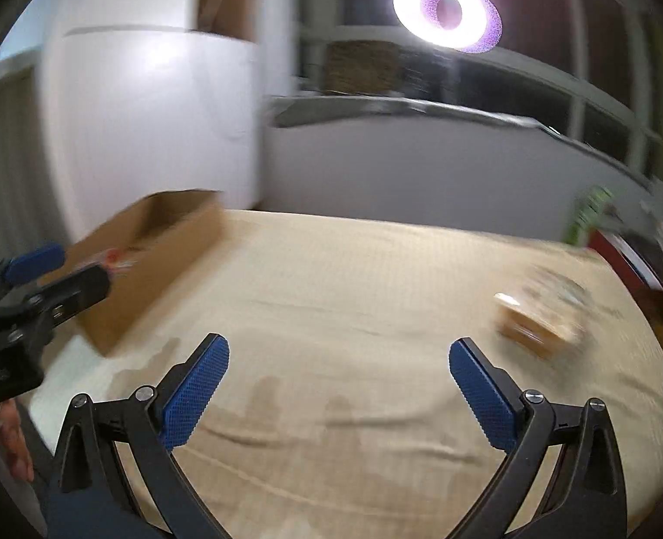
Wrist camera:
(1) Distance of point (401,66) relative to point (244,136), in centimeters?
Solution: ~94.1 centimeters.
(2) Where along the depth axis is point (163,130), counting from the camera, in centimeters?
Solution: ~37.2 centimeters.
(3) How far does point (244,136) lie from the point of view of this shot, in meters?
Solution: ~0.645 meters.
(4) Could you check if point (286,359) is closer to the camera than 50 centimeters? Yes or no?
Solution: Yes.
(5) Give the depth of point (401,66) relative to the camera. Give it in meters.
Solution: ~1.012 meters.
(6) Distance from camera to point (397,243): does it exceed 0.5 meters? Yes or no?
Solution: No.
